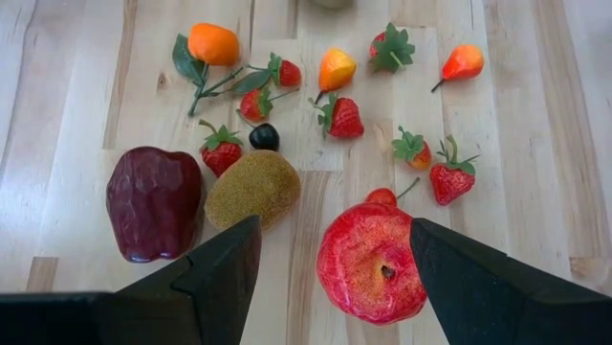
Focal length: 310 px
Which direction, left or right, would a camera pan that heads away from the dark maroon apple?

right

To set a cup at the far left of the pair in the image, next to which object should it go, the dark maroon apple or the brown kiwi?

the dark maroon apple

If the wrist rolled 180 degrees so the camera is upside down, would the brown kiwi show up to the right or left of the large magenta-red fruit at x=366, y=266?

right

If the dark cherry at x=264, y=138 were moved halfway toward the large magenta-red fruit at x=366, y=266, would it then be left of the large magenta-red fruit at x=366, y=266 in the camera's view?

yes

